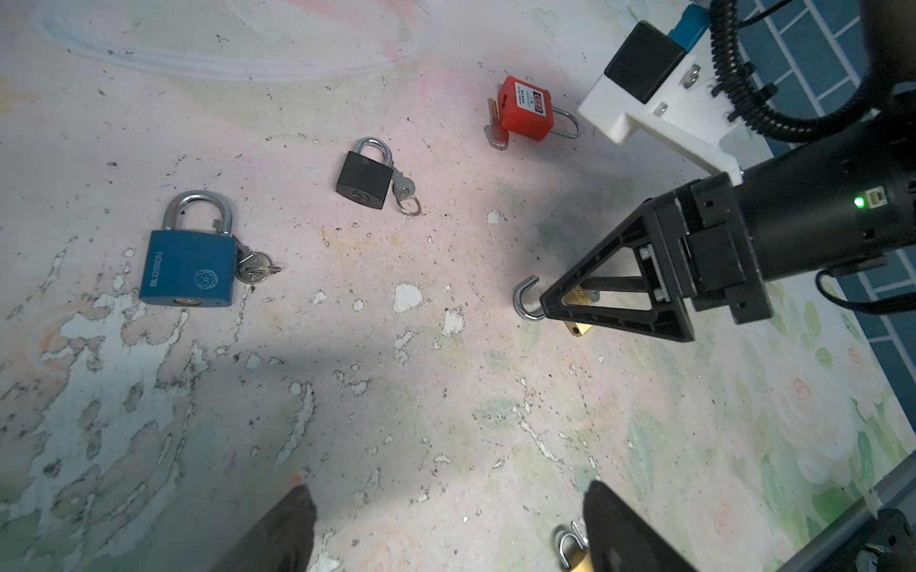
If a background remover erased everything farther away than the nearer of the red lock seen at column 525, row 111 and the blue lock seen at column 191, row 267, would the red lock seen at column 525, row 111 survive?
no
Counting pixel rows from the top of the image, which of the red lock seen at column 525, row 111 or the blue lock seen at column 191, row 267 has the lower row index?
the red lock
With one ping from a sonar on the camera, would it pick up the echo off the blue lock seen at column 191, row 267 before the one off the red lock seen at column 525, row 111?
yes
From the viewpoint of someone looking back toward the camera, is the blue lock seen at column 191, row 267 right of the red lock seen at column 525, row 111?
yes
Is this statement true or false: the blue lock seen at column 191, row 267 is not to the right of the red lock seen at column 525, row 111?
true
